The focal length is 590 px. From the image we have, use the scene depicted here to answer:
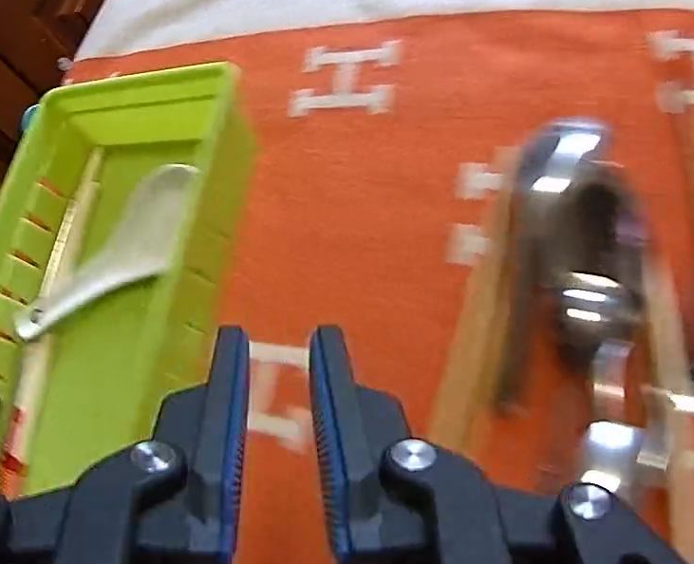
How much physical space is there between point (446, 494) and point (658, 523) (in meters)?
0.139

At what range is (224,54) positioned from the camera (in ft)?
0.981

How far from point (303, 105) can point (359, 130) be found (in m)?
0.034

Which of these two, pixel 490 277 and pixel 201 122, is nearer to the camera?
pixel 490 277

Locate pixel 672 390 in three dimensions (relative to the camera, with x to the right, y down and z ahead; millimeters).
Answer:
(112, 41, 176)

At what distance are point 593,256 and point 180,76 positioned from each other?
0.189m

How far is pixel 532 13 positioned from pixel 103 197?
0.781ft

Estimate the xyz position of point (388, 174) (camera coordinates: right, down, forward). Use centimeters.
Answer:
(1.8, -4.5, 24.3)

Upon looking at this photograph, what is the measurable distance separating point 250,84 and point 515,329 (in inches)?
7.25

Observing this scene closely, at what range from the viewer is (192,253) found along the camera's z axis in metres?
0.212

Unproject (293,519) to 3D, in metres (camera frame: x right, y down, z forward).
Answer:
(-0.017, 0.089, 0.203)

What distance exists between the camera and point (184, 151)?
27.7cm

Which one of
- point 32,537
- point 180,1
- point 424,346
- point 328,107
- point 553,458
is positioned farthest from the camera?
point 180,1

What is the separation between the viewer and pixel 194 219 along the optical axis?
20.9 cm

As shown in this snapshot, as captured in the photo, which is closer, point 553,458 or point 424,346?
point 553,458

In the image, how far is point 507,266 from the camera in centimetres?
20.9

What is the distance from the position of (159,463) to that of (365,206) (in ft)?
0.575

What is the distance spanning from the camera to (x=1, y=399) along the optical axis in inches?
9.57

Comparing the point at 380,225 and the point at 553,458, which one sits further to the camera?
the point at 380,225

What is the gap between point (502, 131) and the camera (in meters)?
0.234

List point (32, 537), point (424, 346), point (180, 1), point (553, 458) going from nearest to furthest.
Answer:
point (32, 537) → point (553, 458) → point (424, 346) → point (180, 1)

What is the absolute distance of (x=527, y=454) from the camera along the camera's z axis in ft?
0.620

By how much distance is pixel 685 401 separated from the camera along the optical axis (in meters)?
0.172
